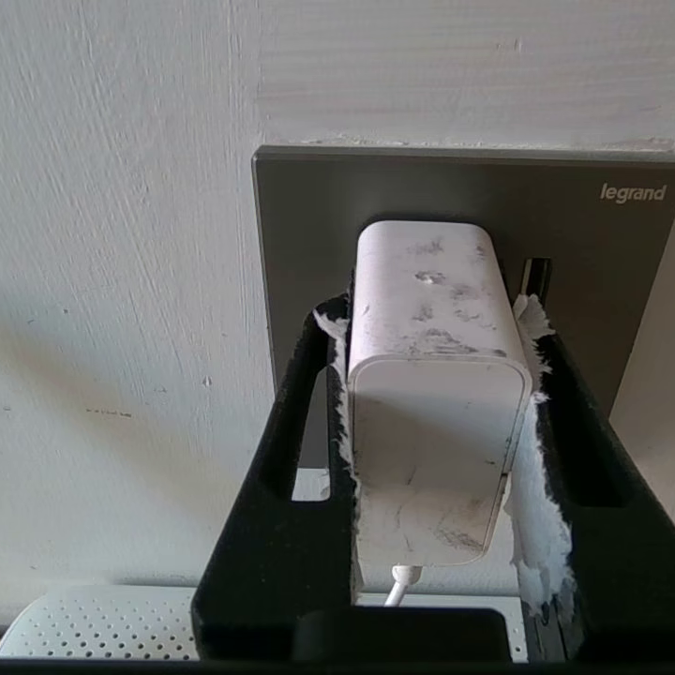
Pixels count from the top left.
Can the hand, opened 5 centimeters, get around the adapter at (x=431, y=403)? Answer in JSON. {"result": true}
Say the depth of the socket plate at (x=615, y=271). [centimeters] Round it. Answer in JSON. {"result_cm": 14}
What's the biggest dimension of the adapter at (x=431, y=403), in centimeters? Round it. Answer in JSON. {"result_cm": 7}
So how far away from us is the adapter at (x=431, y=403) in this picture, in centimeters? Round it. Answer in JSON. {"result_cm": 10}
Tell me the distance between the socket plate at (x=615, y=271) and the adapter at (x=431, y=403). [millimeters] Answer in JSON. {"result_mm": 70}
